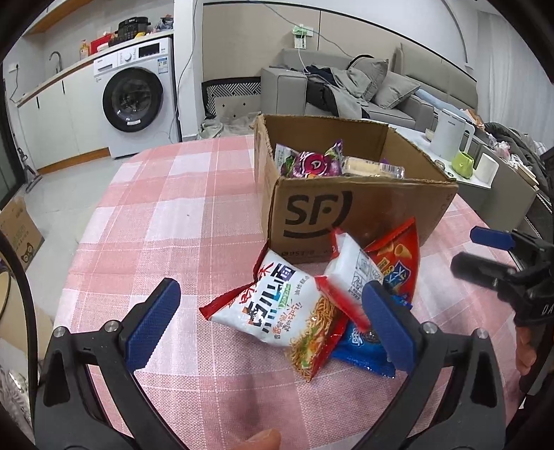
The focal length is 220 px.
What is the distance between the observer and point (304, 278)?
17.3cm

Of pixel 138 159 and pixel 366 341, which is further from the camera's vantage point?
pixel 138 159

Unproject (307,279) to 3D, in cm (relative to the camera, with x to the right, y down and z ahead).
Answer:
(2.5, 4.4, 17.2)

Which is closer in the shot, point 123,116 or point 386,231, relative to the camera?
point 386,231

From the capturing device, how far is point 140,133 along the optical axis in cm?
130.6

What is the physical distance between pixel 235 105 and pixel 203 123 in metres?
0.478

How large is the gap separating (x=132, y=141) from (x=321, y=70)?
161.3 cm

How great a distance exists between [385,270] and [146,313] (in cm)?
19.2

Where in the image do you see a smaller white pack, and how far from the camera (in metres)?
(351,268), 0.155 metres

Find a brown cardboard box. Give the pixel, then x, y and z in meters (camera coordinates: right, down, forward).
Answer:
[361, 215], at (0.079, -0.008, 0.191)

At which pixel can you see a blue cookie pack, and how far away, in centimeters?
[361,353], 14.8 centimeters

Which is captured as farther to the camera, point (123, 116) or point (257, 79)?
point (257, 79)

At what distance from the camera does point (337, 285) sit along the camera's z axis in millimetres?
145

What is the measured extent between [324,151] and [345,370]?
0.934 feet

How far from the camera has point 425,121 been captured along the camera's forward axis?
143.3cm

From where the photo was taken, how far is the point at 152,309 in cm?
7.8

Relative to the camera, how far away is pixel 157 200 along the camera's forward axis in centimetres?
30.3

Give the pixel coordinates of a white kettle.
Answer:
(450, 138)

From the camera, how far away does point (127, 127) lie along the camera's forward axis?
1.207 m

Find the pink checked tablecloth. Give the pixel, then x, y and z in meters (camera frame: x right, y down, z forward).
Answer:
[178, 215], at (-0.138, -0.012, 0.282)

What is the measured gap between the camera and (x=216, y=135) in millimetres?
1598

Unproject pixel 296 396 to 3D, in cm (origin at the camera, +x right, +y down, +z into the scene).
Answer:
(1.7, 14.1, 13.7)

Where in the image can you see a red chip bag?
(397, 257)
